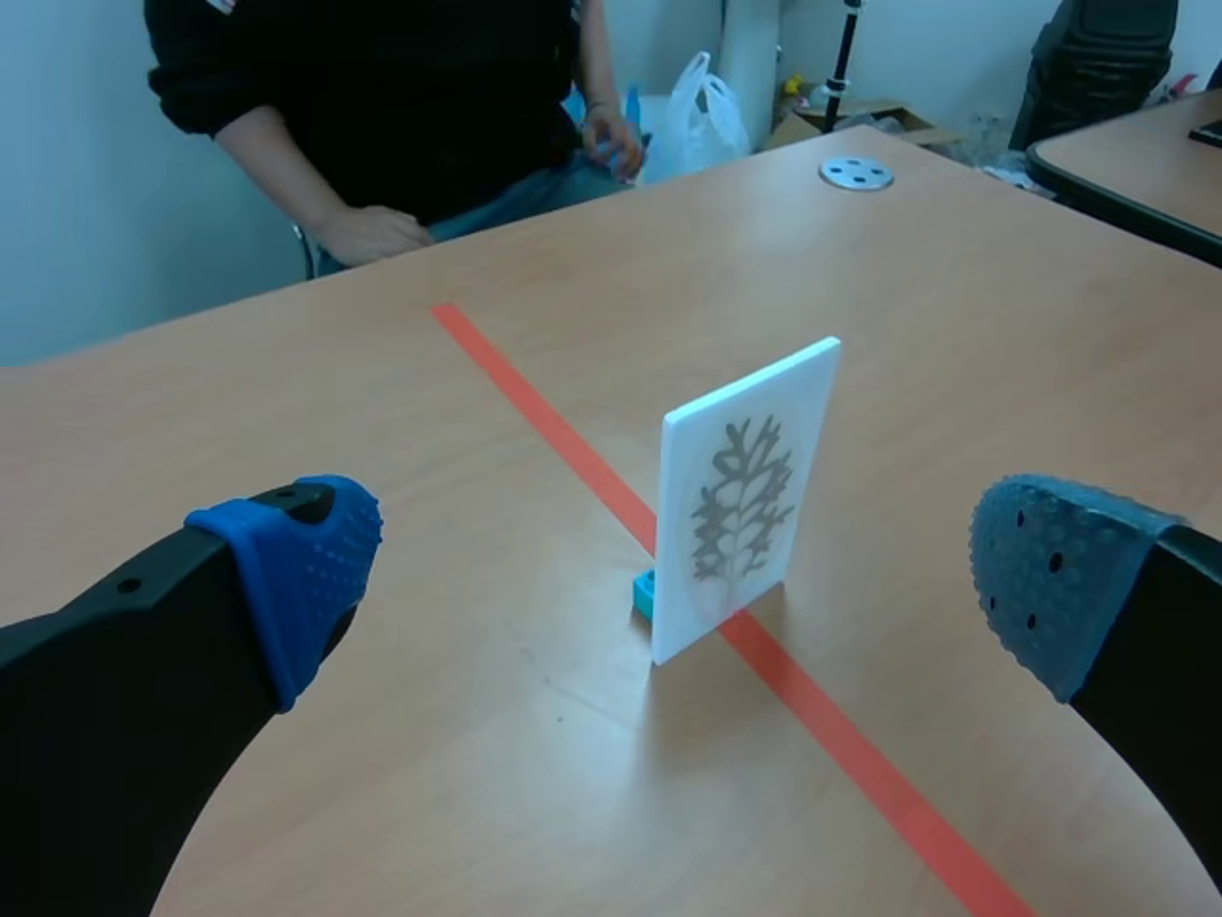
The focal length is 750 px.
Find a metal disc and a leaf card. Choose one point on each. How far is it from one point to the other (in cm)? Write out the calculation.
Metal disc: at (854, 172), depth ≈ 79.6 cm
Leaf card: at (739, 444), depth ≈ 29.9 cm
Offset across the image ≈ 37.1 cm
Depth offset = 79.6 - 29.9 = 49.7 cm
Straight-line distance = sqrt(offset across the image^2 + depth offset^2) = sqrt(37.1^2 + 49.7^2) = 62.0 cm
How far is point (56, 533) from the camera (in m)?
0.43
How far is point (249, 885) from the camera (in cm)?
29.8
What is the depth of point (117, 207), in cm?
91.6
